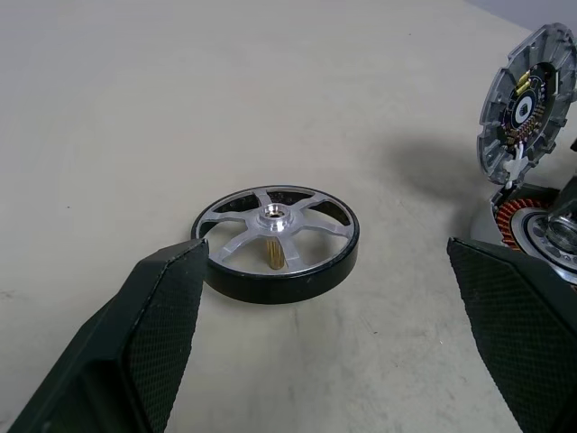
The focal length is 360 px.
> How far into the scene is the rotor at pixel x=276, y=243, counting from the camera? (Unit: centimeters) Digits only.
15.7
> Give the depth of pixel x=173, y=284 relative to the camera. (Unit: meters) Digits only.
0.075
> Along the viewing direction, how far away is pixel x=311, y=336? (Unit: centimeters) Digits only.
15.6
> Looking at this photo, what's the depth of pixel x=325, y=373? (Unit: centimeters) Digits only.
14.5
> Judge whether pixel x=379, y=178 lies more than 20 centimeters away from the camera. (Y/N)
Y
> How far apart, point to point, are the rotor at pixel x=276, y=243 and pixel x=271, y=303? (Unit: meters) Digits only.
0.030
